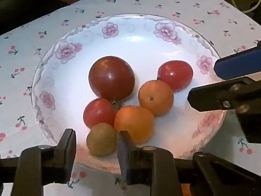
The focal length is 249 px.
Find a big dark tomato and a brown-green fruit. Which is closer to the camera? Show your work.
Big dark tomato: pixel (111, 78), depth ≈ 21.5 cm
Brown-green fruit: pixel (101, 139), depth ≈ 18.7 cm
Comparison: 18.7 < 21.5
Closer to the camera: brown-green fruit
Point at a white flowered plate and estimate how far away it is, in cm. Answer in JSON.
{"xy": [127, 33], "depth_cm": 28.1}
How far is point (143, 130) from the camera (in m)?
0.19
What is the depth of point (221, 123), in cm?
17.8
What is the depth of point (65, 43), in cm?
26.7
